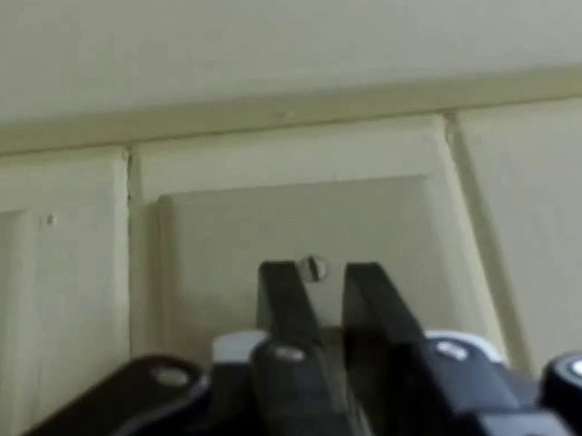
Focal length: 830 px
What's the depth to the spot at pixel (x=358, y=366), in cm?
~15.9 cm
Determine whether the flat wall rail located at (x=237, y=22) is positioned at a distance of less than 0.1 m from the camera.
nope
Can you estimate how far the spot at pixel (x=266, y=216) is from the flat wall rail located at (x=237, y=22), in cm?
~5.4 cm
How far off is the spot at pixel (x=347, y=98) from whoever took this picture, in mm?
~211 mm
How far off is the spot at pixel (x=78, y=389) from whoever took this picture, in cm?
~17.8 cm
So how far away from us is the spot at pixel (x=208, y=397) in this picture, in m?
~0.122 m
